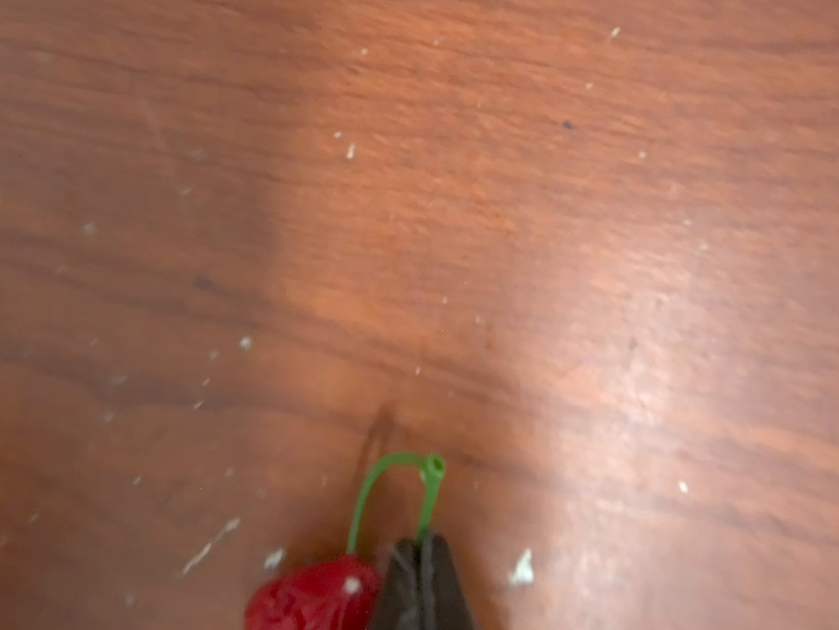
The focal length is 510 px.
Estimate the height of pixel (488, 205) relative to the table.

0.0 cm.

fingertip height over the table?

1.7 cm.

